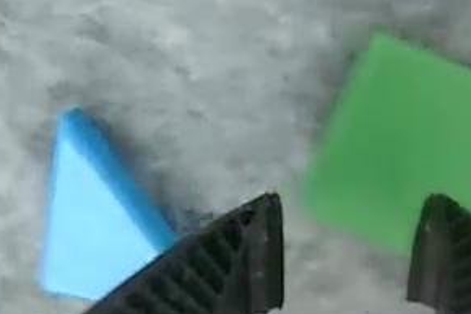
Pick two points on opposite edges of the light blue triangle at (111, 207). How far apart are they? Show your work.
True span: about 2.2 cm
Edges: (47, 201), (168, 213)
Span in pixels = sqrt((168 - 47)^2 + (213 - 201)^2) = 122 px
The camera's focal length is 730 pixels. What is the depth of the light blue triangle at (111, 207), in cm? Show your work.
Depth = focal length * true span / span in pixels = 730 * 2.2 / 122 = 13.2 cm
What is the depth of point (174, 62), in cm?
13.3
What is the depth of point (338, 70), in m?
0.135
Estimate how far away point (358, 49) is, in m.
0.134
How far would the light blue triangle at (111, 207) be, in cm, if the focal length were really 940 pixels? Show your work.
Depth = focal length * true span / span in pixels = 940 * 2.2 / 122 = 17.0 cm
